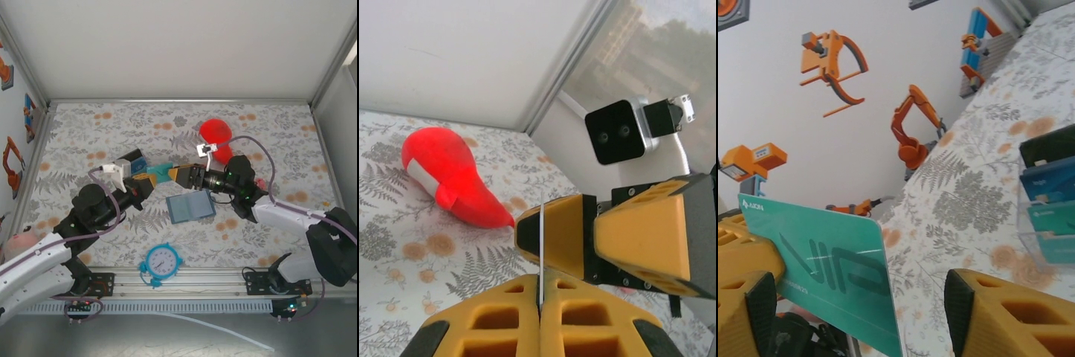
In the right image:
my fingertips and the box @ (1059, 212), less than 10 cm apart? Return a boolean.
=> False
